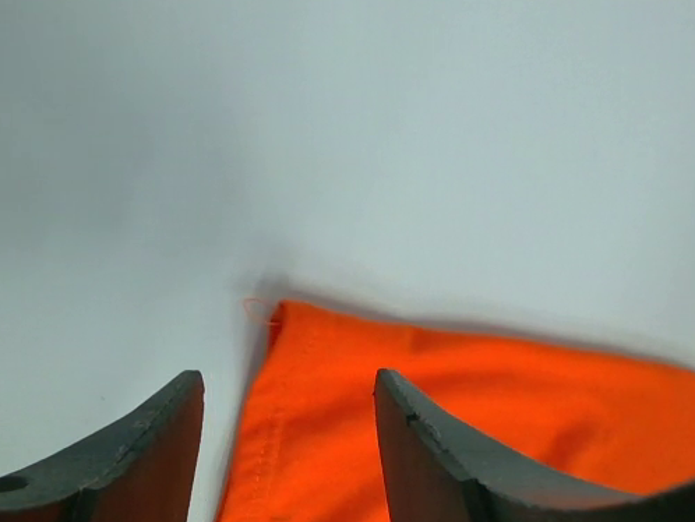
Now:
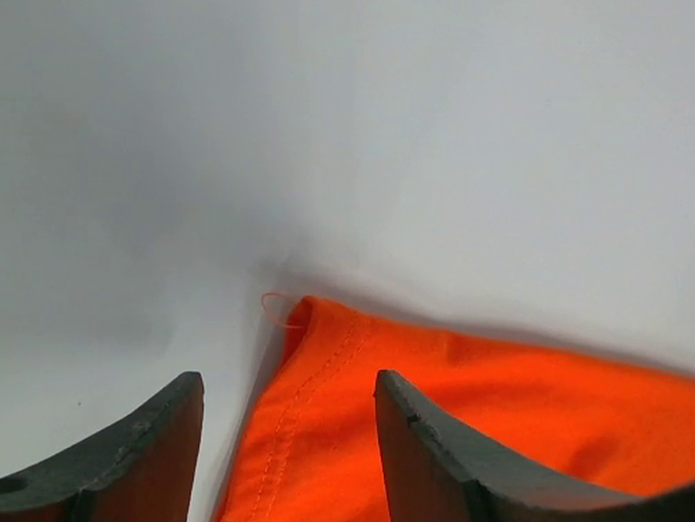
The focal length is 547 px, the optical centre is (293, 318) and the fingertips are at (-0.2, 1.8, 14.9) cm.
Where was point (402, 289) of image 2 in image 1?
[366, 291]
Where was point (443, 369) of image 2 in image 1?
[410, 359]
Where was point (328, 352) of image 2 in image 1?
[306, 346]
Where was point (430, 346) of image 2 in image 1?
[394, 339]
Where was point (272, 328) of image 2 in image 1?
[256, 327]
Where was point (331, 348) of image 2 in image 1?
[308, 343]
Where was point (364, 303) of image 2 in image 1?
[333, 303]
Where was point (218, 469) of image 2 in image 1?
[222, 451]
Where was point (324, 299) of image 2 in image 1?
[298, 301]
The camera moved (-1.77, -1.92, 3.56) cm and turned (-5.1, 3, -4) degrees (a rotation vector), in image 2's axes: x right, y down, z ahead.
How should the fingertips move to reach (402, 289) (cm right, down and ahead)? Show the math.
Same point in image 1: (366, 291)
Lens distortion: small
Without the rotation = (366, 291) rotated by (5.1, -3, 4) degrees = (341, 246)
Shift in x = 341 - 402 = -61 px
Pixels from centre = 341 - 293 = 48 px
Depth = (focal length · move right - pixels from centre · move ahead) / shift = (547 · (-1.77) - 48 · 3.56) / (-61) = (-968.19 - 170.88) / (-61) = -1139.07 / (-61) = 18.7 cm
Right of the camera = (x - centre x) · depth / focal length = (402 - 293) · 18.7 / 547 = 3.7 cm
Down from the camera = (y - centre y) · depth / focal length = (289 - 318) · 18.7 / 547 = -1.0 cm
From the fingertips = (right, down, depth) - fingertips = (3.7, -1.0, 18.7) - (-0.2, 1.8, 14.9) = (3.9, -2.8, 3.8) cm
Would closing now pinch that exact spot? no
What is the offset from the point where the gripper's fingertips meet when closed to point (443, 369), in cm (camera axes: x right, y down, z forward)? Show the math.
Same point in image 1: (410, 359)
Lens distortion: small
Without the rotation = (410, 359) rotated by (5.1, -3, 4) degrees = (379, 317)
Shift in x = 379 - 443 = -64 px
Pixels from centre = 379 - 293 = 86 px
Depth = (focal length · move right - pixels from centre · move ahead) / shift = (547 · (-1.77) - 86 · 3.56) / (-64) = (-968.19 - 306.16) / (-64) = -1274.35 / (-64) = 19.9 cm
Right of the camera = (x - centre x) · depth / focal length = (443 - 293) · 19.9 / 547 = 5.5 cm
Down from the camera = (y - centre y) · depth / focal length = (369 - 318) · 19.9 / 547 = 1.9 cm
From the fingertips = (right, down, depth) - fingertips = (5.5, 1.9, 19.9) - (-0.2, 1.8, 14.9) = (5.7, 0.1, 5.0) cm
Would closing now pinch that exact spot? no
